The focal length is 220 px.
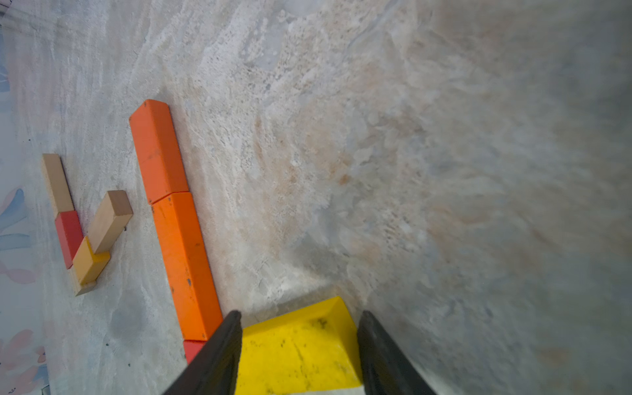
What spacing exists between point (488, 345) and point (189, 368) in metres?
0.099

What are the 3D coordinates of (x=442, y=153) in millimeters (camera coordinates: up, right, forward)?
(15, 50, 79)

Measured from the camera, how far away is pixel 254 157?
0.402 feet

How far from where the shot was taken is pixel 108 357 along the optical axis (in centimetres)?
26.3

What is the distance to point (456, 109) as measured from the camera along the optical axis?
0.249ft

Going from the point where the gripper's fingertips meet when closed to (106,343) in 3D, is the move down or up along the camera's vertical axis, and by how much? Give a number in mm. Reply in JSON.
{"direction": "down", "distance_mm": 112}

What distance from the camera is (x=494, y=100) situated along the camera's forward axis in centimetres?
7.1

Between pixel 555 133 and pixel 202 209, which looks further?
pixel 202 209

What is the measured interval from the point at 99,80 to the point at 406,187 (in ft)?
0.922

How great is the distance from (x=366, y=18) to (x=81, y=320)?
452mm

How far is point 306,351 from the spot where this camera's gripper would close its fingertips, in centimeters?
1.4

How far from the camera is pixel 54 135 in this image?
291mm

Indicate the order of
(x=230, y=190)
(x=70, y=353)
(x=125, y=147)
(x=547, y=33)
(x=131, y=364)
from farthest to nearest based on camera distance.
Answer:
(x=70, y=353)
(x=131, y=364)
(x=125, y=147)
(x=230, y=190)
(x=547, y=33)

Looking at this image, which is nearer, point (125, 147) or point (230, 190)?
point (230, 190)

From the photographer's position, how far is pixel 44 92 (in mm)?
295

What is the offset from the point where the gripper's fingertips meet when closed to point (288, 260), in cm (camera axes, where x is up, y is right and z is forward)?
(1.9, -0.8, 2.2)

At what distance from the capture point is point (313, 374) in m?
0.098

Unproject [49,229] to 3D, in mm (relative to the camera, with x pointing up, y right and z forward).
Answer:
(-47, -393, 343)

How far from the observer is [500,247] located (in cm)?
7.3

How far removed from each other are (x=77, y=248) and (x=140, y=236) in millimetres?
140

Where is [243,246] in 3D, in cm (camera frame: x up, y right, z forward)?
(-2.8, -3.5, 13.3)

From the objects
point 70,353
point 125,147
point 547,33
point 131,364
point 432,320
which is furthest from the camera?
point 70,353

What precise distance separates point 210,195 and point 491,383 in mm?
156

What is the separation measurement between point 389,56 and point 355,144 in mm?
33

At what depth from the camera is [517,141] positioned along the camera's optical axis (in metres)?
0.069

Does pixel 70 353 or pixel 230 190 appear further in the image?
pixel 70 353

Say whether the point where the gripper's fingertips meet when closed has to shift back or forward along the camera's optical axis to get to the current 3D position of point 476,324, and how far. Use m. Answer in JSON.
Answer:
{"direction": "back", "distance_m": 0.017}
